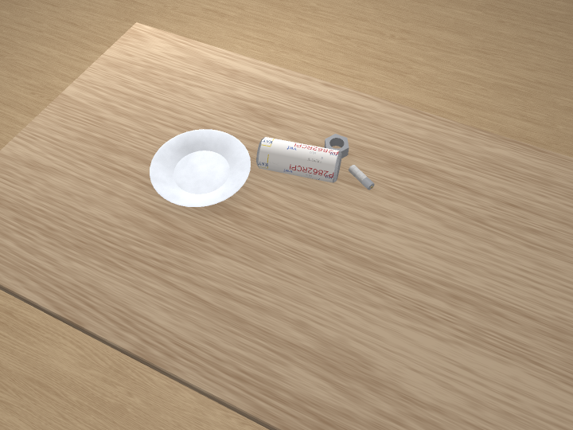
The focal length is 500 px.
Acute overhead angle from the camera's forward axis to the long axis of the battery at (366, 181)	35°
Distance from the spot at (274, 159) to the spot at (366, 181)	153 millimetres
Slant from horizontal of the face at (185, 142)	24°
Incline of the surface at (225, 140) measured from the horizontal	23°
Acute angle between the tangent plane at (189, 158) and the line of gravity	89°
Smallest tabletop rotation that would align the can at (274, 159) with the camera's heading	74°
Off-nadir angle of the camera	34°
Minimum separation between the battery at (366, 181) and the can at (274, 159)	14 millimetres
